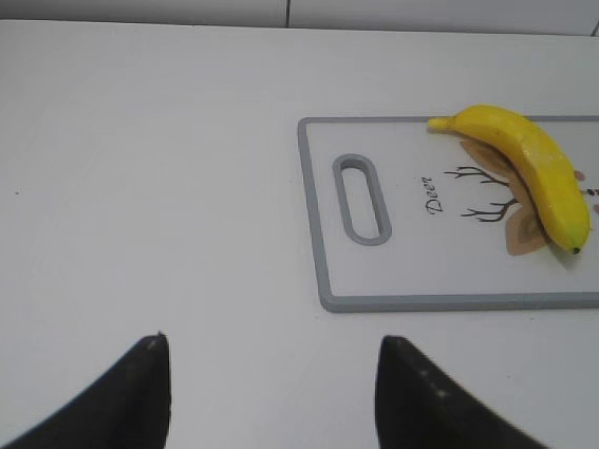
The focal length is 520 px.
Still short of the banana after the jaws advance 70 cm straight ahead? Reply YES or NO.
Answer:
NO.
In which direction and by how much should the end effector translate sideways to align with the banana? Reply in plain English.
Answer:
The side offset from the fingertips to the banana works out to 24 cm right.
